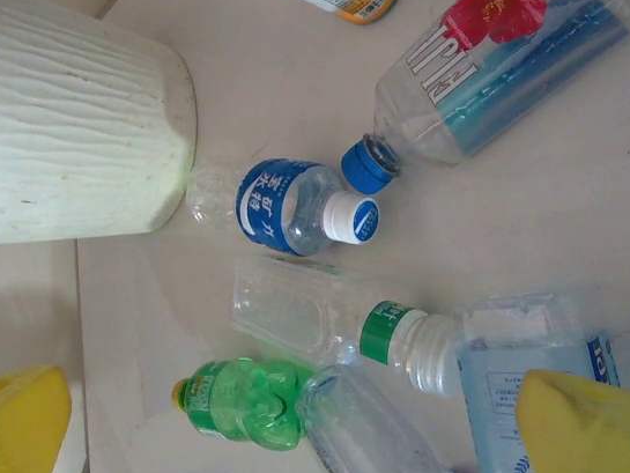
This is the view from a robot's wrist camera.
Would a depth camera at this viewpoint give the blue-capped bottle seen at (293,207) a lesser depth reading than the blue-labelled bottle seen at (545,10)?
no
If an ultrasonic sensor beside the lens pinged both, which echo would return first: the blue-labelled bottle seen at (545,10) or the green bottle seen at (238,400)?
the blue-labelled bottle
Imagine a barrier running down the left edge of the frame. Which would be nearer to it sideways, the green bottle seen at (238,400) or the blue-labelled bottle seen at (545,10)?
the green bottle
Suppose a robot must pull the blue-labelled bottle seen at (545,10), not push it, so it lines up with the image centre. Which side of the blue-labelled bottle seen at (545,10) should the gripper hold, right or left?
left
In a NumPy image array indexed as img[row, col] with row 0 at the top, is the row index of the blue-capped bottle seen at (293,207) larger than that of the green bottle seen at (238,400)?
no
